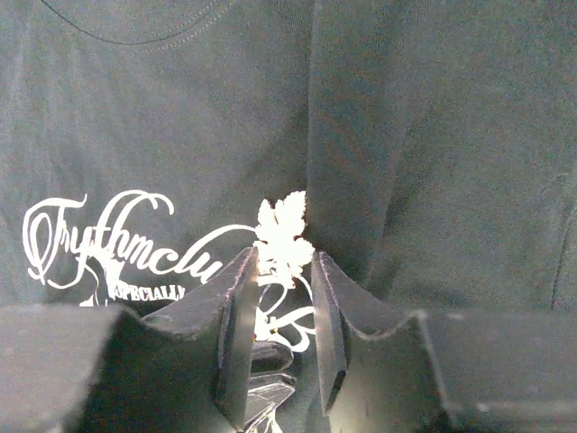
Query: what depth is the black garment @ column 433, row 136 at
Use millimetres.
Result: Roughly 130 mm.
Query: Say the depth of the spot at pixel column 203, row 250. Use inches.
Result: Roughly 7.3 in.
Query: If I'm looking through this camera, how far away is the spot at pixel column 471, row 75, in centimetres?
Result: Roughly 12.0 cm.
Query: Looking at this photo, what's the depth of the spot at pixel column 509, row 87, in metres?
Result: Roughly 0.117 m.
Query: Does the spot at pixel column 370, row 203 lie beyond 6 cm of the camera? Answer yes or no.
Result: Yes.
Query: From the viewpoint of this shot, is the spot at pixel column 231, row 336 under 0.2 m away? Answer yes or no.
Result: Yes.
